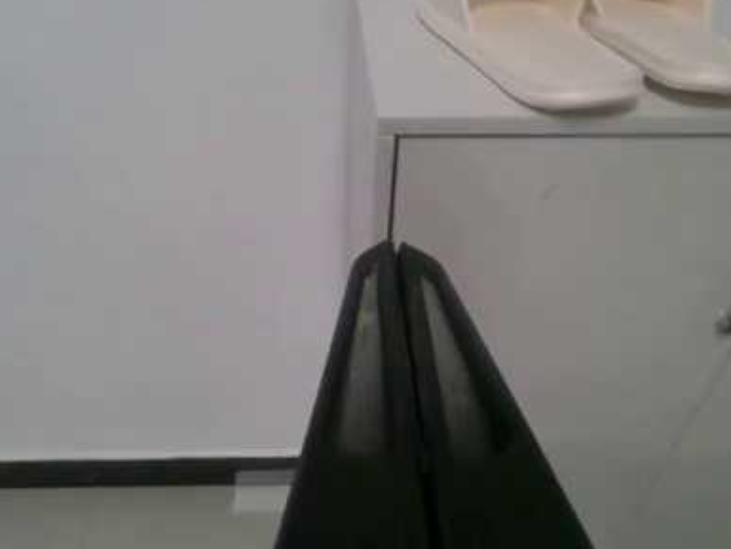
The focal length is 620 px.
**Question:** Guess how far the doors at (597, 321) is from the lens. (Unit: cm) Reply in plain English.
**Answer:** The doors at (597, 321) sits 31.0 centimetres from the camera.

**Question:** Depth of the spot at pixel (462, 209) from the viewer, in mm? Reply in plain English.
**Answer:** The range from the camera to the spot at pixel (462, 209) is 258 millimetres.

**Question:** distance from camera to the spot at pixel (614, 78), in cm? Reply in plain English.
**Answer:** The camera sees the spot at pixel (614, 78) at a depth of 23.6 centimetres.

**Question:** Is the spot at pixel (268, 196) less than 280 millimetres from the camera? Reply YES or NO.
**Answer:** NO

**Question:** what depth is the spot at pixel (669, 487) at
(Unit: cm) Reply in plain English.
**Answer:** Seen from the camera, the spot at pixel (669, 487) lies at a depth of 42.4 centimetres.

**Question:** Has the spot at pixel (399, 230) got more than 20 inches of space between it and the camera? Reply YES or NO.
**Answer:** NO

